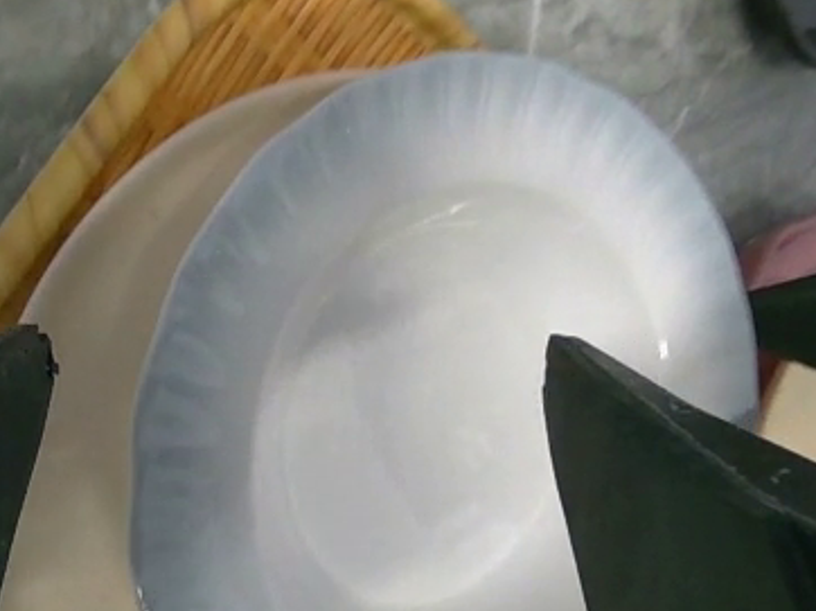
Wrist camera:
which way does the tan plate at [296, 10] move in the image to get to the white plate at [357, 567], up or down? down
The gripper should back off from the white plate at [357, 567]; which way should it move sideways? left
